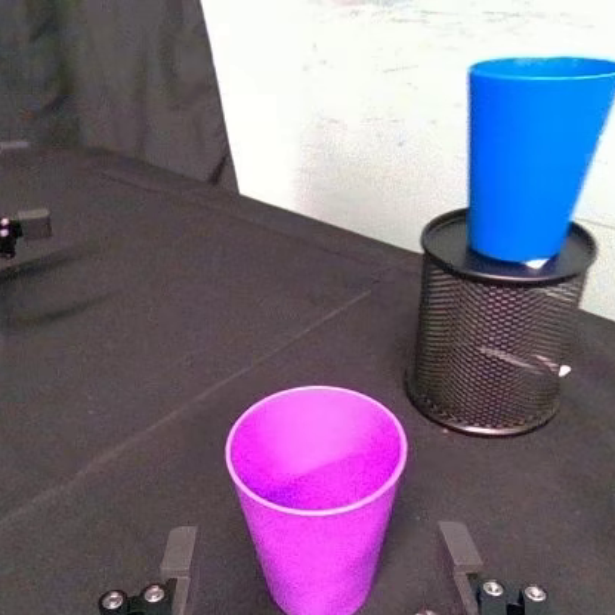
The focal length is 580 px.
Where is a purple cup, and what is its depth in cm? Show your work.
Pixel: (317, 454)
Opposite edges: (274, 600), (334, 388)
Apparent span = √((334 - 274)² + (600 - 388)²) = 220 px
True span ≈ 8.8 cm
Distance = focal length × true span / apparent span = 580 × 8.8 / 220 = 23.2 cm
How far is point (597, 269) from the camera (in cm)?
66.1
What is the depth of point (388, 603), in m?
0.236
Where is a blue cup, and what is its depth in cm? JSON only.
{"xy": [540, 110], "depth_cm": 23.1}
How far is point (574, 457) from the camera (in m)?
0.298
